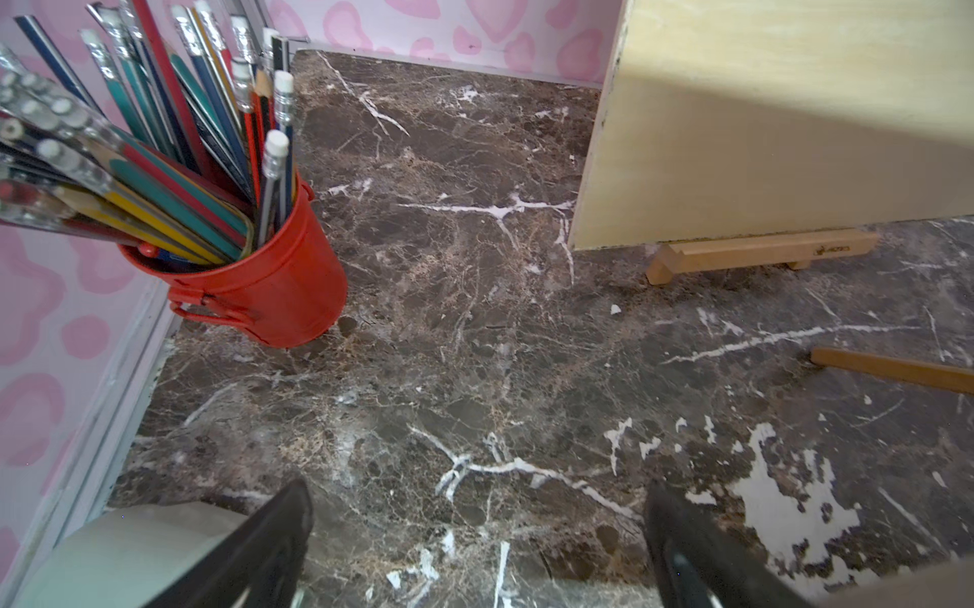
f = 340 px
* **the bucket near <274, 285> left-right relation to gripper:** left
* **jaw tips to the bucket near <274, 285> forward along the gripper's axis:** 0.126 m
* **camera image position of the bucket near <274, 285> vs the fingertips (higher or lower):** higher
